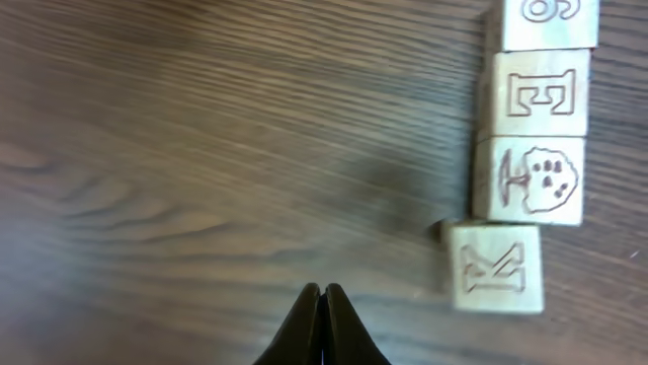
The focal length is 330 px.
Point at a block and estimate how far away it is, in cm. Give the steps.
Position in the image: (528, 181)
Edges: (527, 222), (530, 137)
Span in the image = sqrt((530 - 527)^2 + (222 - 137)^2) = 85 px
Actual span ≈ 3.0 cm
Distance = focal length * actual span / span in the image = 330 * 3.0 / 85 = 11.6 cm
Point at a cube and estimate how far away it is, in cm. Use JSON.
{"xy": [532, 24], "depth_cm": 11.5}
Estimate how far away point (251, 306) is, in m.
0.17
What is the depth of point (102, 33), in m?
0.20
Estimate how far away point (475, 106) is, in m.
0.15
